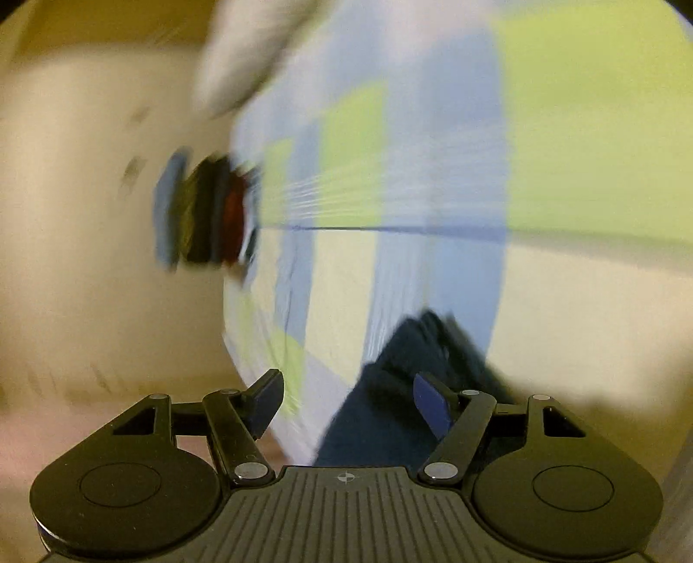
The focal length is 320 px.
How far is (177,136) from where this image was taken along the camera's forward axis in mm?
1473

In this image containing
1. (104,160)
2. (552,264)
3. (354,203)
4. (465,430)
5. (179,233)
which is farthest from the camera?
(104,160)

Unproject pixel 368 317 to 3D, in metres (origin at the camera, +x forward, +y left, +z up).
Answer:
(0.307, -0.019, -0.015)

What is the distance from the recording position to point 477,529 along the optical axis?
0.041m

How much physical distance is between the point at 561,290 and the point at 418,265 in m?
0.117

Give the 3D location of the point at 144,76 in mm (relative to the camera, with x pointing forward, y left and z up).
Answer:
(1250, 1171, 1291)

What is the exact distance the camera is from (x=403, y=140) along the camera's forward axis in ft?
0.811

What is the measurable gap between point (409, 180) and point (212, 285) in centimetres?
171.7

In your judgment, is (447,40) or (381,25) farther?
(381,25)

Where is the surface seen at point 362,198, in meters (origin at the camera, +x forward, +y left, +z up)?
(0.305, -0.013, 0.100)

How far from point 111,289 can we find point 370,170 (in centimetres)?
177.5

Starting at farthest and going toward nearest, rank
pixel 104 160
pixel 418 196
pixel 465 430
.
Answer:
pixel 104 160, pixel 418 196, pixel 465 430

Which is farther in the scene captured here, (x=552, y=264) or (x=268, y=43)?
(x=268, y=43)

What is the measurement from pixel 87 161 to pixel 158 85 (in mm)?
589

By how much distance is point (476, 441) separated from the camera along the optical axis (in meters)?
0.069

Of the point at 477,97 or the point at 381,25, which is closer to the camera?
the point at 477,97

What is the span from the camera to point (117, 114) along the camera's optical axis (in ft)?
4.099

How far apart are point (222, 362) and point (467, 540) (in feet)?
6.656

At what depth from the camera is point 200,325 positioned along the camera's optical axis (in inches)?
69.48

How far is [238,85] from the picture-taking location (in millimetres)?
663

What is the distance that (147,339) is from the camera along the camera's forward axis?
1.613m

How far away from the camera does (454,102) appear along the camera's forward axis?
0.642ft

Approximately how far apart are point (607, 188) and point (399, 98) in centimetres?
20.0
